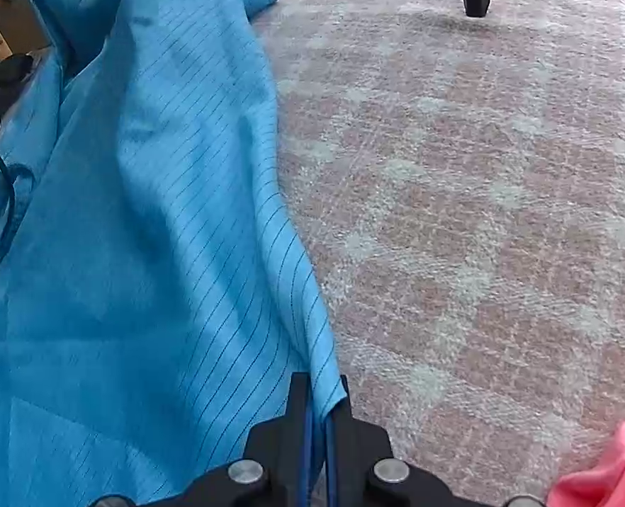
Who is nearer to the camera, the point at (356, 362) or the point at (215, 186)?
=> the point at (356, 362)
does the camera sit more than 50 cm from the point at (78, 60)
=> nope
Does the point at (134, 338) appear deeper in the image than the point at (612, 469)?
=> yep
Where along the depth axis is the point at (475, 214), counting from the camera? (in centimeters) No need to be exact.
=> about 15 cm
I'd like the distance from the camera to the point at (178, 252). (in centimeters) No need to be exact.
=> about 16 cm
